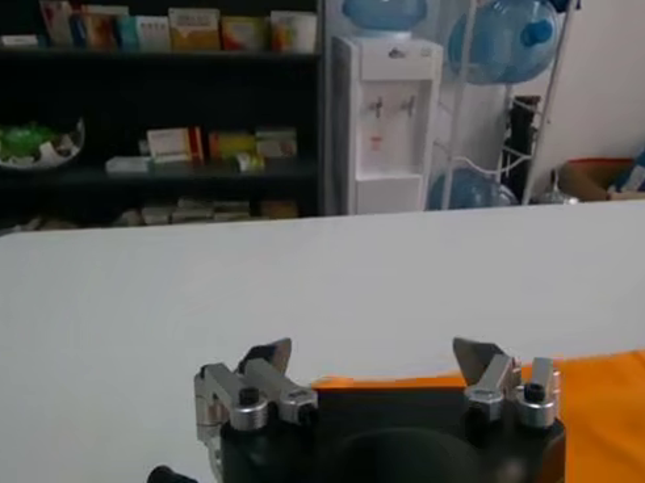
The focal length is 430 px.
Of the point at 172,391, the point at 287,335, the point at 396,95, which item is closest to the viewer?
the point at 172,391

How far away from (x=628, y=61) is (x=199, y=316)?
7.194 feet

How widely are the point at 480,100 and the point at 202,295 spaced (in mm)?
1711

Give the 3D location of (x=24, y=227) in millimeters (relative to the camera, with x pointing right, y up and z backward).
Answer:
(-1095, 50, -1672)

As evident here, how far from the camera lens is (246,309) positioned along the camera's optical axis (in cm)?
35.8

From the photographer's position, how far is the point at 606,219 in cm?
48.1

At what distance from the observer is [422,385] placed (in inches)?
11.17

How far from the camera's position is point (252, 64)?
5.154 feet

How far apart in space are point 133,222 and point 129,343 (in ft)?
5.025

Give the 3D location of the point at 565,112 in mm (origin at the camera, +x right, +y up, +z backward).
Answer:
(1100, 585, -1861)

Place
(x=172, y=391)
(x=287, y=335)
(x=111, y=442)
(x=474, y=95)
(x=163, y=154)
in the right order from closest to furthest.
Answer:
(x=111, y=442)
(x=172, y=391)
(x=287, y=335)
(x=163, y=154)
(x=474, y=95)

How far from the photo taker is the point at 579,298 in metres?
0.358

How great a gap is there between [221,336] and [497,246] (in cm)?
28.6

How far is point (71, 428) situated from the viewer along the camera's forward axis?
266mm

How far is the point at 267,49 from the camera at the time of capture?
1.478 meters

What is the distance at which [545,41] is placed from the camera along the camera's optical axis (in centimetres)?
121.3

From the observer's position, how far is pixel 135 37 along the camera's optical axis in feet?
4.709

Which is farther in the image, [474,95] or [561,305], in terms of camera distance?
[474,95]

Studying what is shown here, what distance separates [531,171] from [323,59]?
872mm

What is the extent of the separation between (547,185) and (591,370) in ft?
6.546

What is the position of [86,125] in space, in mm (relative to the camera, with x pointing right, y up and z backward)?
(-848, 418, -1622)

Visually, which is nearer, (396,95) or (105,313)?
(105,313)
